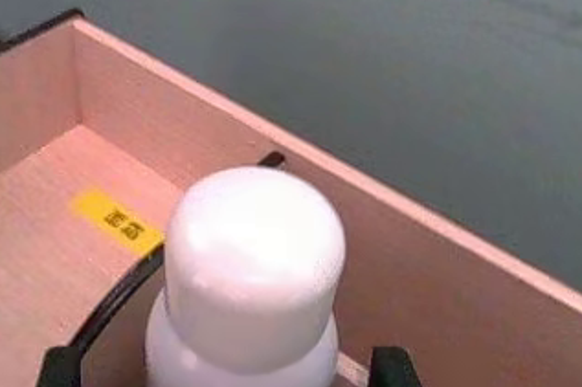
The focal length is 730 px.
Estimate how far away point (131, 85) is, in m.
0.28
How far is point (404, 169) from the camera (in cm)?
34.3
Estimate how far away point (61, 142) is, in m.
0.32
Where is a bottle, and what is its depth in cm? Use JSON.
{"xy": [243, 342], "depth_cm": 13.8}
